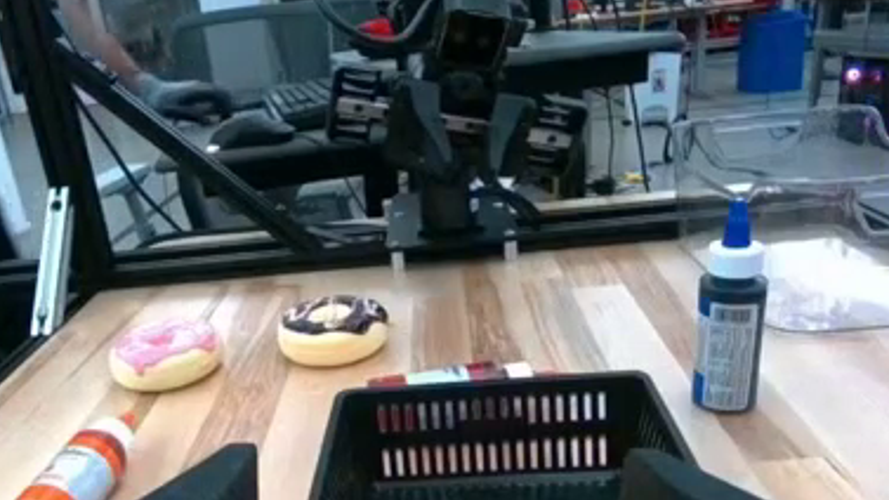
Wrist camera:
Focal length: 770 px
Q: Which edge of the photo, left or right, is the pink-iced doughnut farther from?
A: right
Q: Taking x to grow rightward, would the offset dx = x_centre - x_object for the pink-iced doughnut be positive or negative?
A: positive
